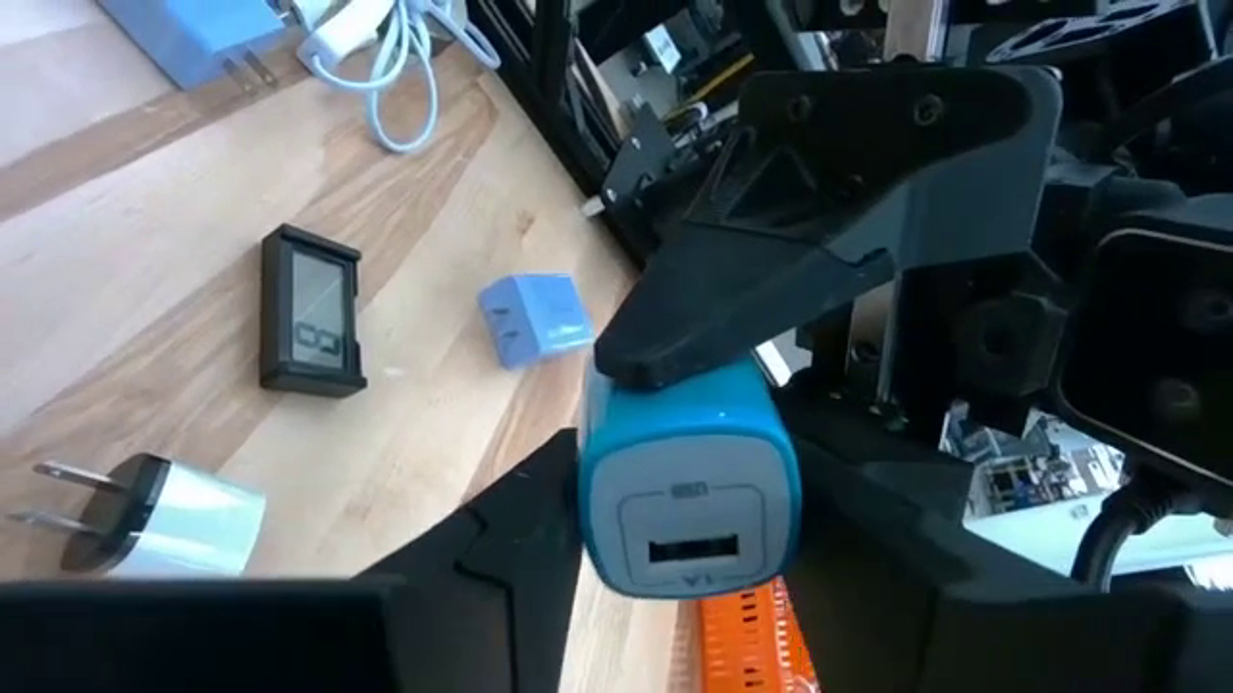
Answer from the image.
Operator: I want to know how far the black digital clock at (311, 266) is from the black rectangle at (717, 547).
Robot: 0.216 m.
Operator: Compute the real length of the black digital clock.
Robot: 0.064 m.
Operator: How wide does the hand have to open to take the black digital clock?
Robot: 0.033 m.
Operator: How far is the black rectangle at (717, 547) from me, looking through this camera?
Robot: 0.087 m.
